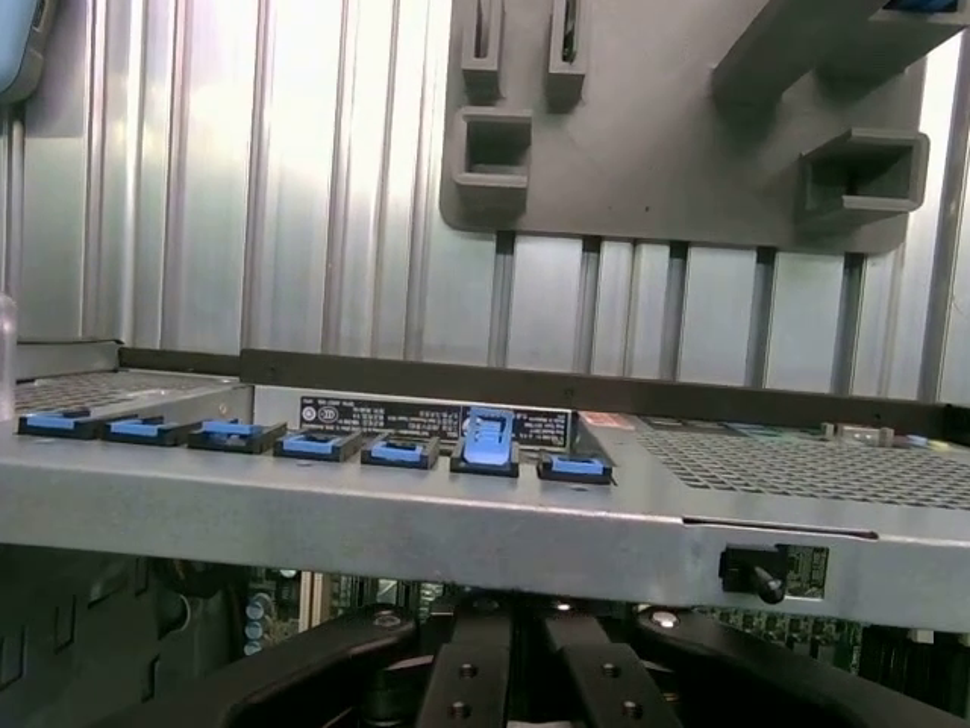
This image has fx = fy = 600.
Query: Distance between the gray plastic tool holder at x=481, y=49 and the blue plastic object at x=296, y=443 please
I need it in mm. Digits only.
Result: 197
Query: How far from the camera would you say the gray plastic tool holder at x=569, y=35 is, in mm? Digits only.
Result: 246
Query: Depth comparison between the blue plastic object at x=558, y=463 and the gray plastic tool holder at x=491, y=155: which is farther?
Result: gray plastic tool holder
